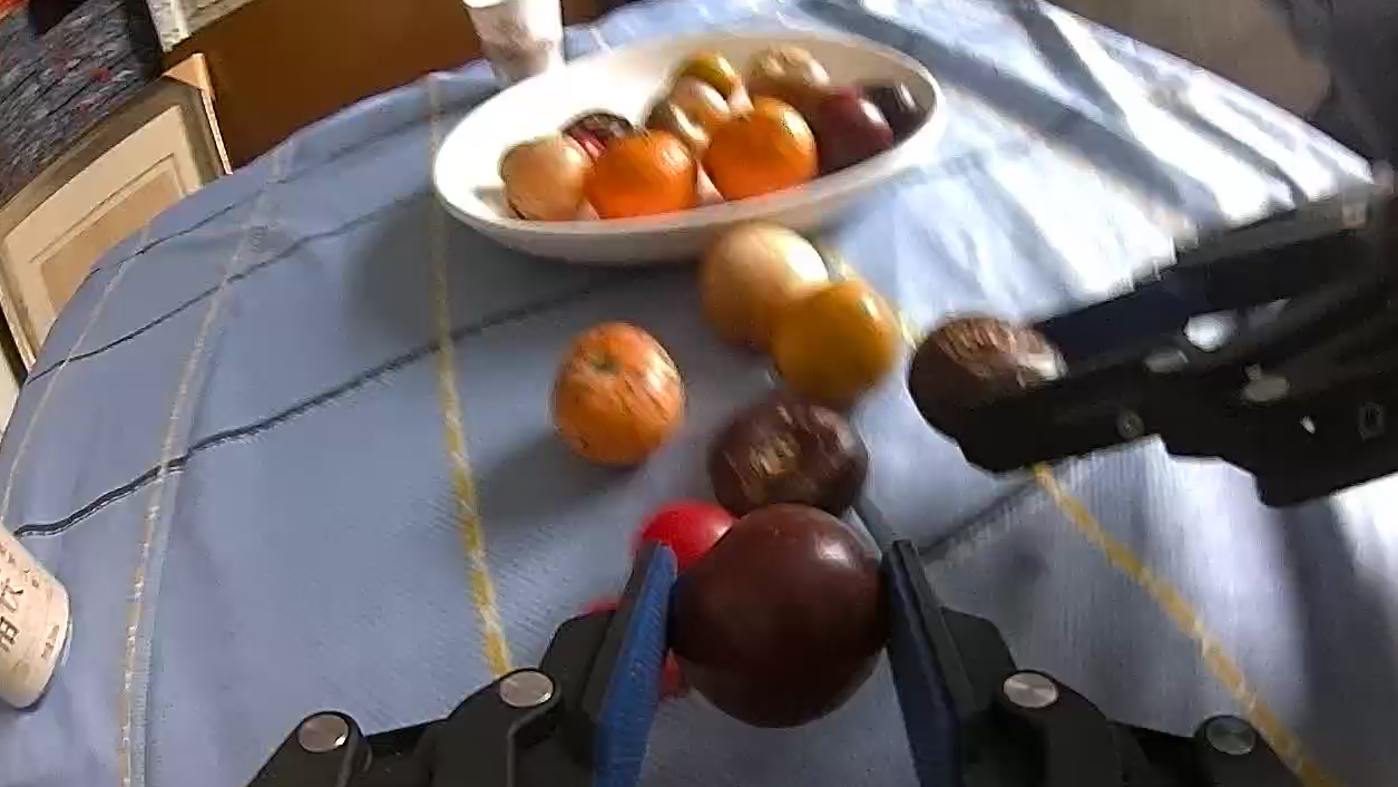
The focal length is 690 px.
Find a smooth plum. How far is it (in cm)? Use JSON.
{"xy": [787, 623], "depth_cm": 10.6}
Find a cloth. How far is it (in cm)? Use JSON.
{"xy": [263, 350], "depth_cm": 26.9}
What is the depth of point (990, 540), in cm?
17.7
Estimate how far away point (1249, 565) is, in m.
0.155
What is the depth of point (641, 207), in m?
0.263
